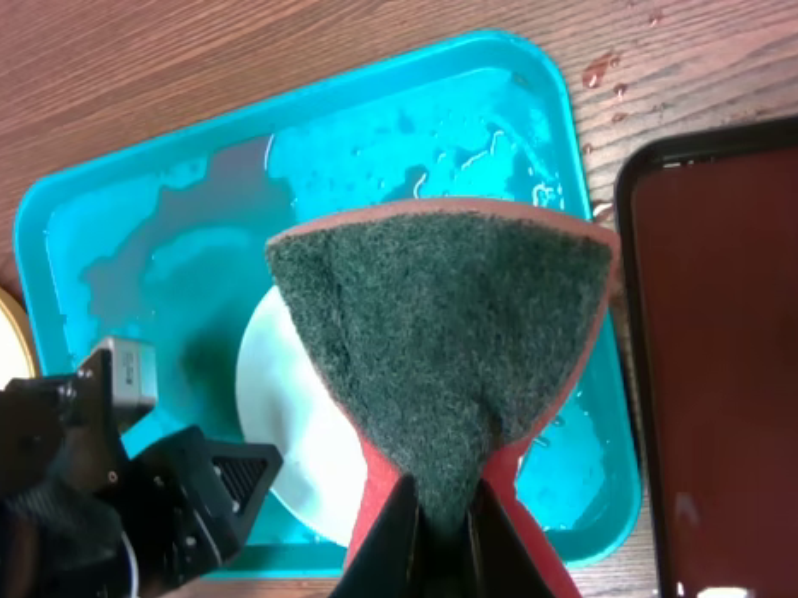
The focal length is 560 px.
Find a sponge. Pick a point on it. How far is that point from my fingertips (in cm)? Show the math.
Where the fingertips would meet: pixel (439, 509), depth ~ 9.5 cm
Sponge: pixel (443, 291), depth ~ 8.6 cm
Forward = object depth - fingertip depth = 8.6 - 9.5 = -0.9 cm
Right of the fingertips ~ 0.1 cm
Down from the fingertips ~ -3.7 cm
Distance = sqrt(forward**2 + right**2 + down**2) = sqrt((-0.9)**2 + 0.1**2 + (-3.7)**2) = 3.8 cm
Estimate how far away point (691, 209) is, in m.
0.288
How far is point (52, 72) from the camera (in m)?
0.408
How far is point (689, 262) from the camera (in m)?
0.291
